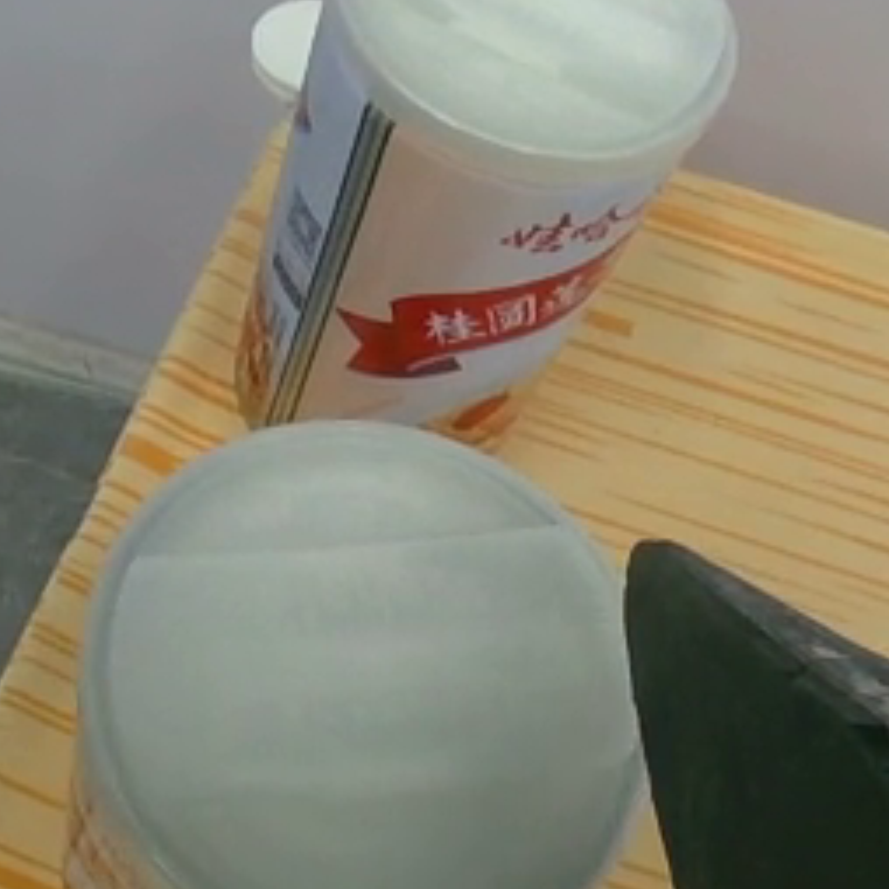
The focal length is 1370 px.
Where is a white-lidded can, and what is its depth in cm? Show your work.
Position in the image: (523, 50)
Endpoints: (296, 118), (641, 208)
Apparent size = sqrt((641 - 296)**2 + (208 - 118)**2) = 357 px
Real size ~ 6.2 cm
Distance = focal length * real size / apparent size = 1370 * 6.2 / 357 = 23.8 cm
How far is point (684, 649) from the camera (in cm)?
12.7
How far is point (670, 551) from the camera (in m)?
0.136
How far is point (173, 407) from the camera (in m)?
0.314
